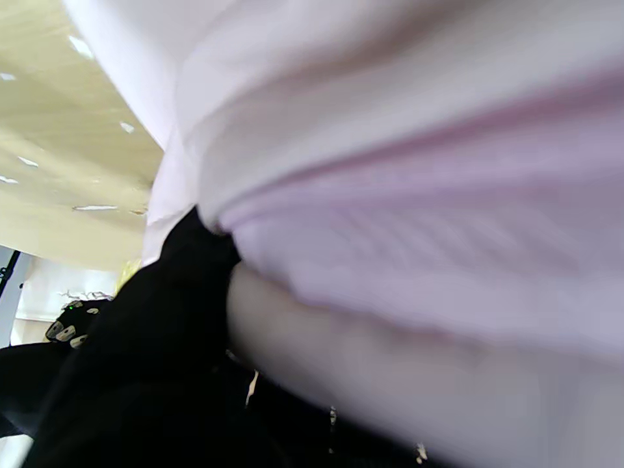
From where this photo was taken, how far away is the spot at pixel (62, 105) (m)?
It's about 0.196 m away.
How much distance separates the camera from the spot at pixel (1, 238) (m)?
About 0.636 m.
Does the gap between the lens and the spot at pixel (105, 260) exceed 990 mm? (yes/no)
No.
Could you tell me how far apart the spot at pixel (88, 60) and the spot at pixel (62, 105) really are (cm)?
Roughly 5.7 cm.
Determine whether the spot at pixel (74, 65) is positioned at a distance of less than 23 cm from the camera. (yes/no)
Yes.
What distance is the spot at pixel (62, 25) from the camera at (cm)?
Its depth is about 13.8 cm.
